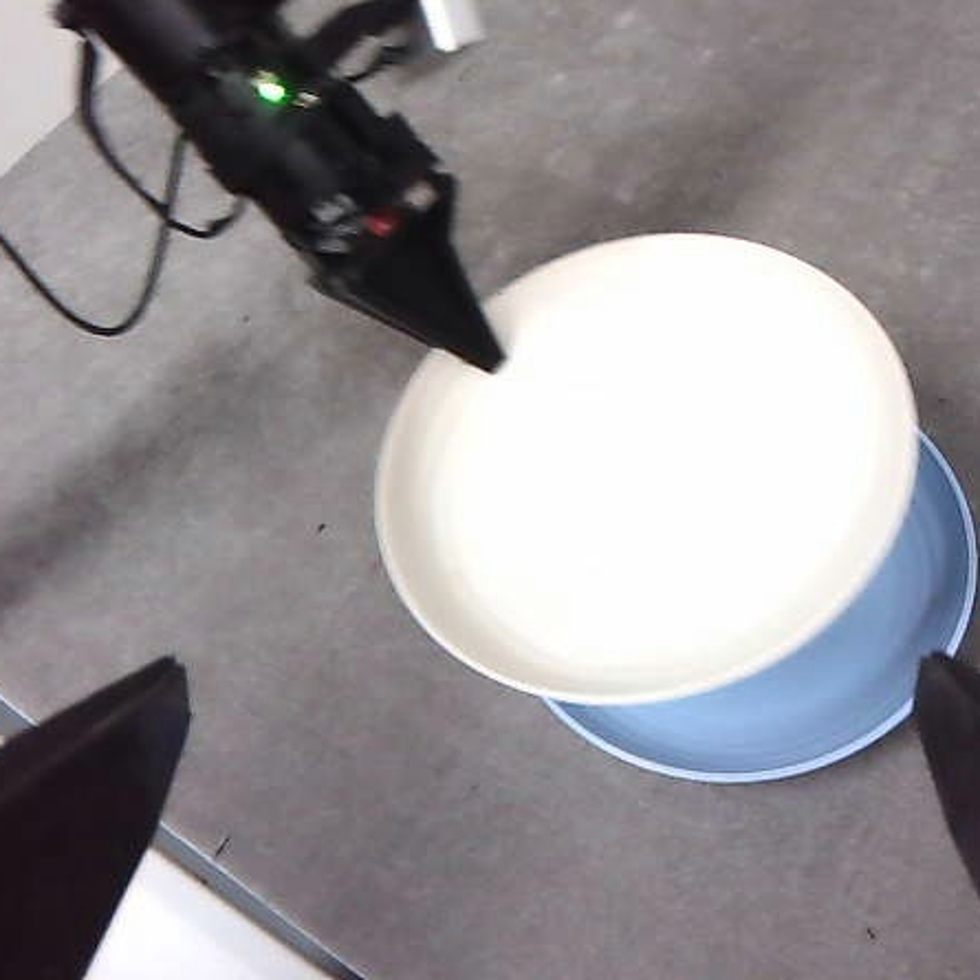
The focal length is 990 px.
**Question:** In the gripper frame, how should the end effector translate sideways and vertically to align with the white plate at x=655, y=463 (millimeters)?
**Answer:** 40 mm to the right; 70 mm down

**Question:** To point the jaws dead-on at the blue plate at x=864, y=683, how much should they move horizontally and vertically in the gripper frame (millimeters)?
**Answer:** 124 mm to the right; 158 mm down

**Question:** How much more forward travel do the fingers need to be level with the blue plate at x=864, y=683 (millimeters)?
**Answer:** 230 mm

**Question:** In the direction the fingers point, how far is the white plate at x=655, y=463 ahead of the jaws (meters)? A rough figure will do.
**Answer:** 0.25 m

